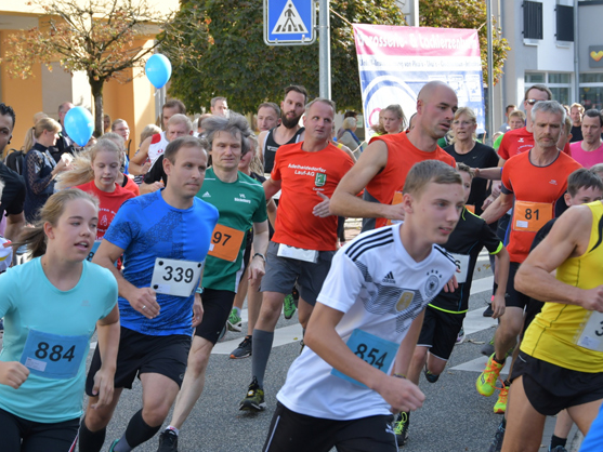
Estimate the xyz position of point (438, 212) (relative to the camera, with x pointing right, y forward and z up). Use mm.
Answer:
(483, 3158, 48)

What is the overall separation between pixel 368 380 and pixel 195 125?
9.01 metres

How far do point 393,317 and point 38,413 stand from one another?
1415 millimetres

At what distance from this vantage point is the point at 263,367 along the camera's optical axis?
19.5 ft

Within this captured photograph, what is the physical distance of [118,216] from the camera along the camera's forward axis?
14.9ft

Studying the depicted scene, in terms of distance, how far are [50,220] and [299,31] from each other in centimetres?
642

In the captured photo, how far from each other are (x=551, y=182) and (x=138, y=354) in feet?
10.3

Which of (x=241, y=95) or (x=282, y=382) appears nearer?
(x=282, y=382)

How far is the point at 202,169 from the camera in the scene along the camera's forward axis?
4.57 meters

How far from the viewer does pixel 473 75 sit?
1496 cm

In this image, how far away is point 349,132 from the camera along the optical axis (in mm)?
13657

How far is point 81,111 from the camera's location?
12.6 meters

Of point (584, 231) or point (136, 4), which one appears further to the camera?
point (136, 4)

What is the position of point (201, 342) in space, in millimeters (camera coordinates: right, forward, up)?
(-580, 5272, -678)

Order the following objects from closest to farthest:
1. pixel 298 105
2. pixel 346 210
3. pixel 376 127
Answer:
pixel 346 210
pixel 298 105
pixel 376 127

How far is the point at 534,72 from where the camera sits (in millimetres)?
35907

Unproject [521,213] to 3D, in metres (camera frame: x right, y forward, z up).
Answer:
(1.52, 6.21, 0.09)

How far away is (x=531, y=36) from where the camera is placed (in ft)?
114

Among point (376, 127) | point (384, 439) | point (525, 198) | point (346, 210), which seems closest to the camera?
point (384, 439)

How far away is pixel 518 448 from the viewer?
3734 mm

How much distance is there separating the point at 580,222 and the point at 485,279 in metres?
7.24

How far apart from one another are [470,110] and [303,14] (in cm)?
234

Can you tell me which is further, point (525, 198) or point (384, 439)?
point (525, 198)
